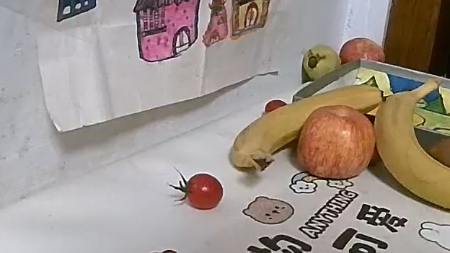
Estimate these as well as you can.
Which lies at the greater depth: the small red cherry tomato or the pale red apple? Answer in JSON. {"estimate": "pale red apple"}
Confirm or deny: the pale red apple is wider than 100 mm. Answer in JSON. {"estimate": false}
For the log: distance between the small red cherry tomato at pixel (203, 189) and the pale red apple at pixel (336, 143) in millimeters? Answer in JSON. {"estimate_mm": 122}
